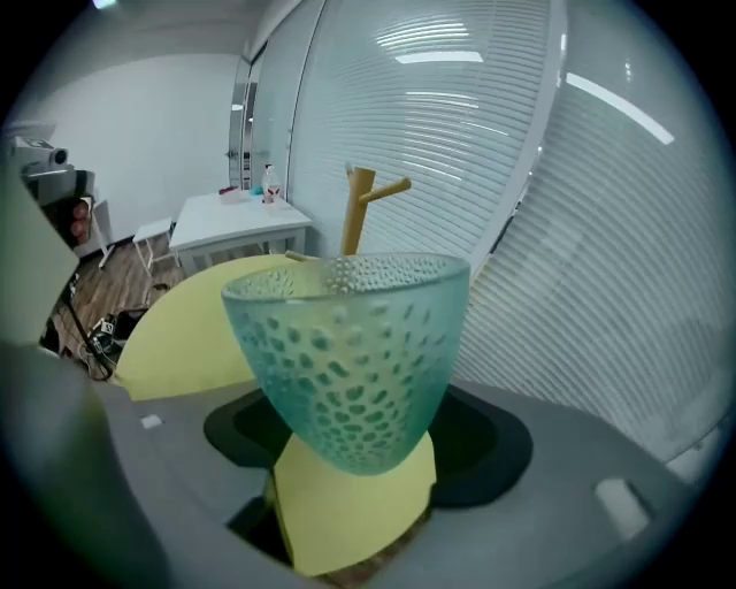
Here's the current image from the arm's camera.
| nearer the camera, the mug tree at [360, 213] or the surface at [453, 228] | mug tree at [360, 213] |
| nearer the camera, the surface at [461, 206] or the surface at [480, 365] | surface at [461, 206] |
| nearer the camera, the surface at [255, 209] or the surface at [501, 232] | surface at [501, 232] |
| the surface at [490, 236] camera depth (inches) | 12.8 |
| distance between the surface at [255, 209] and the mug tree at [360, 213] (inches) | 34.2 |
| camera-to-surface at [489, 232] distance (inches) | 12.8 |
